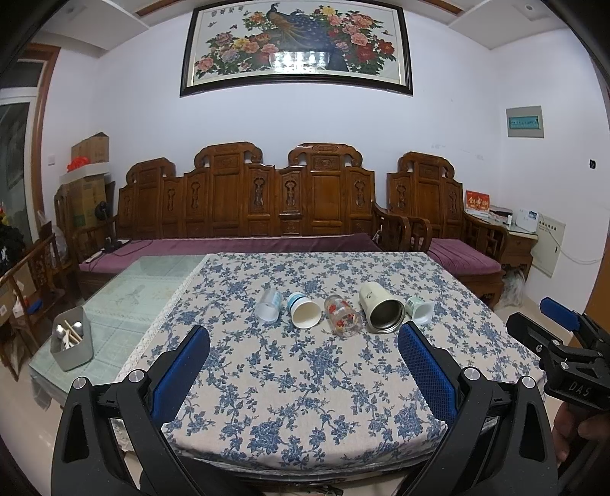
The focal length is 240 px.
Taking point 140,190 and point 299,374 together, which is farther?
point 140,190

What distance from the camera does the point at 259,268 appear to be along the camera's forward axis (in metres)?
0.848

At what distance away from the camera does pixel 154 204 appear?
1556mm

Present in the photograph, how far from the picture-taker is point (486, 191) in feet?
5.139

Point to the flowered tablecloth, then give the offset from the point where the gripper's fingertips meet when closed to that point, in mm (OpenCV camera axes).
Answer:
(305,401), offset (1, 206, 216)

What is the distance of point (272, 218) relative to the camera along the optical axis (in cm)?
159.1

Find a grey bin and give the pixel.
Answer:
(73,345)

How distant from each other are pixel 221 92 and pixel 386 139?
1.291 m

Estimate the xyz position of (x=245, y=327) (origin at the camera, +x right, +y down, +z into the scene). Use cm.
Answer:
(-14.2, 16.5, 53.5)

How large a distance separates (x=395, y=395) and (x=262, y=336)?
12.31 inches

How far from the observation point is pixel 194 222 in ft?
5.225

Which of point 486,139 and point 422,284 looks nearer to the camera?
point 422,284

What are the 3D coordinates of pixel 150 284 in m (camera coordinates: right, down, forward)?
(-0.560, 0.092, 0.712)

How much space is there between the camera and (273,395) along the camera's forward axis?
360mm

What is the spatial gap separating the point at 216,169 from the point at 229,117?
1.361 feet

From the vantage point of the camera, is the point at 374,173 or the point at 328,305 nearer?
the point at 328,305

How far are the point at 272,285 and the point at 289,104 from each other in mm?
1378

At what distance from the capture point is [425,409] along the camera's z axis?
1.008ft

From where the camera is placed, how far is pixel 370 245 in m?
1.424
